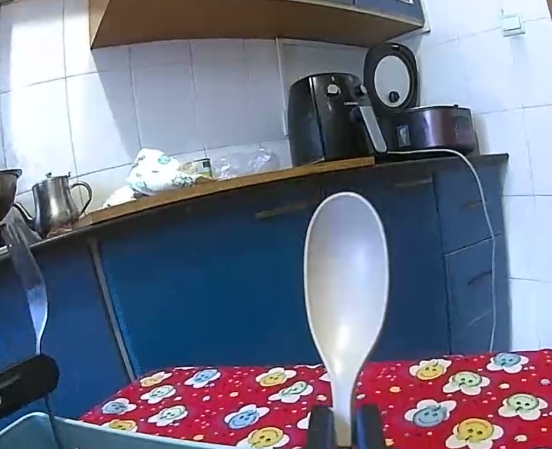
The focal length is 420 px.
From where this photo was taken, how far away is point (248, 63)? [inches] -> Point (248, 63) sits about 53 inches away.
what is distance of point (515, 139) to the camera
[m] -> 1.21 meters from the camera.
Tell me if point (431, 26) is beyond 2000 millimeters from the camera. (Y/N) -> N
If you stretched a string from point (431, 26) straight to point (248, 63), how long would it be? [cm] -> It's about 68 centimeters.
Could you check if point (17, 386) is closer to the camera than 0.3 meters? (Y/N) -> Y
